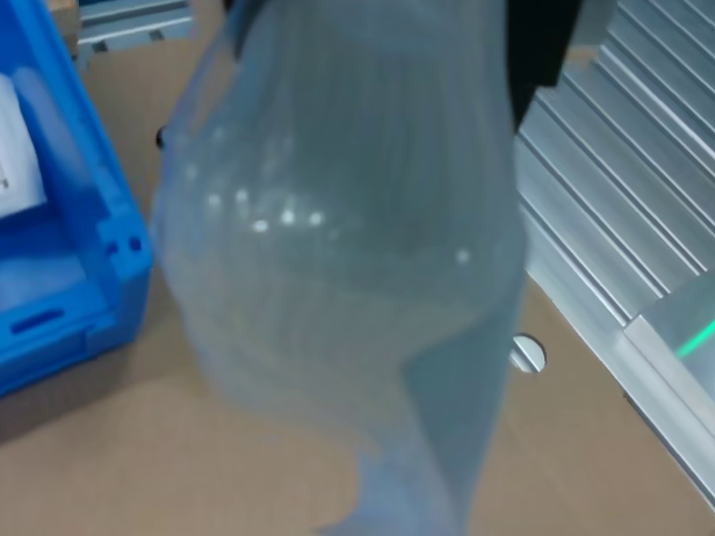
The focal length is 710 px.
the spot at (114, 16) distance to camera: 20.0 inches
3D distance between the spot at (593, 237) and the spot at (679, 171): 4.4 inches
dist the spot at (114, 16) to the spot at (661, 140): 16.3 inches
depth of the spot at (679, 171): 21.2 inches
